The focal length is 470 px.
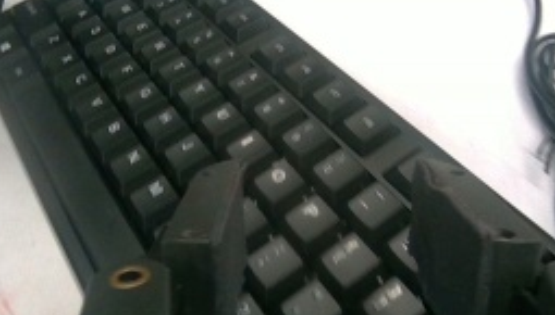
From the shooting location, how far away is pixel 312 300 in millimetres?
138

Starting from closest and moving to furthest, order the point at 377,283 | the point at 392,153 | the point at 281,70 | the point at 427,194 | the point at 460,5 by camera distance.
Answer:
the point at 427,194 → the point at 377,283 → the point at 392,153 → the point at 281,70 → the point at 460,5

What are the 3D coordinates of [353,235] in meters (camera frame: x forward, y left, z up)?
(0.148, -0.024, -0.025)

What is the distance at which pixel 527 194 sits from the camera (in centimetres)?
17.8

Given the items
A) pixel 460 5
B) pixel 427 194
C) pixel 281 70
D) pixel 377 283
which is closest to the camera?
pixel 427 194

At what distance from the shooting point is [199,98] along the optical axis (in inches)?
7.64

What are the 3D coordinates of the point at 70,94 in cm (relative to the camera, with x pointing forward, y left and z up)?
(20.7, 9.0, 2.7)

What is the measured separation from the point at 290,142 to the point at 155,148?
5.3 centimetres

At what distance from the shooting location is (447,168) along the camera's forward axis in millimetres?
95

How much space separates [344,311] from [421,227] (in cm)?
5.3

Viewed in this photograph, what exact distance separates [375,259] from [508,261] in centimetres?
7.5

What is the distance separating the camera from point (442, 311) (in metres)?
0.085

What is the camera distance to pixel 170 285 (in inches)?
2.68

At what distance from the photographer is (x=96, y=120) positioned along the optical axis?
0.196 metres

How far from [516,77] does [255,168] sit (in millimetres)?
133

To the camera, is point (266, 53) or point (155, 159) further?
point (266, 53)

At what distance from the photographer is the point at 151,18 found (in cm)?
24.0

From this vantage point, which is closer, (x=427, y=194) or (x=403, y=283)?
(x=427, y=194)

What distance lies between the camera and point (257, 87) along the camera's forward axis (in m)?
0.193

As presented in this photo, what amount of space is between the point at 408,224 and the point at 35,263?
0.138 m

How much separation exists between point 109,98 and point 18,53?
0.199 ft

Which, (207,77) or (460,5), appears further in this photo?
(460,5)

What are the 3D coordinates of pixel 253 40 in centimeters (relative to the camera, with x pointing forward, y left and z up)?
(21.8, 1.1, 5.4)
